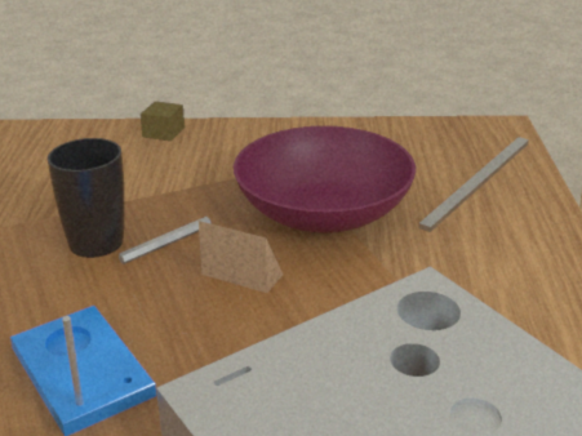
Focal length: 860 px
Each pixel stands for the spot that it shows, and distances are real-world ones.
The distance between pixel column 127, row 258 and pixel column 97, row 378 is 5 inches.
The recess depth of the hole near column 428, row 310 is 1 inch.
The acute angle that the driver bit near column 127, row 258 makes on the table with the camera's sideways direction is 41°.
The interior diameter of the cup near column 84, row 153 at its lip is 2 inches.
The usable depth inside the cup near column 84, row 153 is 3 inches.
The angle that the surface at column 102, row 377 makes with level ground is 0°.
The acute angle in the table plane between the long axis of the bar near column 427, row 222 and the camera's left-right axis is 53°.
